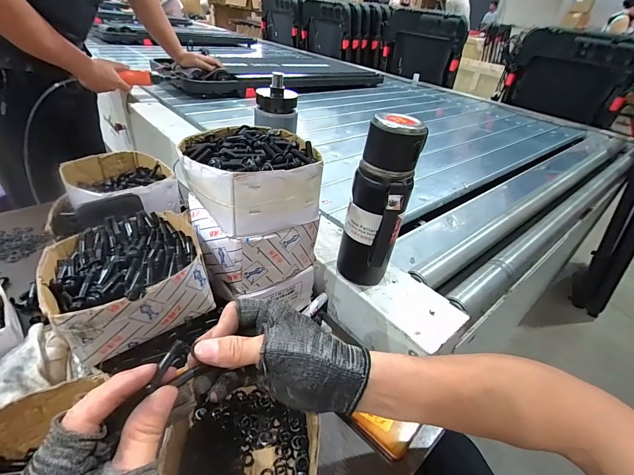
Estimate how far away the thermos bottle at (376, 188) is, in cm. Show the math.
Edge pixels: (403, 115), (353, 283)
Physical size ≈ 23.3 cm
Apparent size = sqrt((403 - 353)^2 + (283 - 115)^2) = 175 px
Focal length ≈ 320 px
Depth = focal length * physical size / apparent size = 320 * 23.3 / 175 = 42.6 cm
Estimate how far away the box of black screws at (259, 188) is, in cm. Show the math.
Edge pixels: (180, 164), (323, 164)
Physical size ≈ 18.1 cm
Apparent size = 323 - 180 = 143 px
Depth = focal length * physical size / apparent size = 320 * 18.1 / 143 = 40.5 cm
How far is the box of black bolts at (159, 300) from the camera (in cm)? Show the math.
Edge pixels: (44, 315), (198, 242)
Physical size ≈ 19.5 cm
Apparent size = sqrt((198 - 44)^2 + (315 - 242)^2) = 170 px
Depth = focal length * physical size / apparent size = 320 * 19.5 / 170 = 36.7 cm
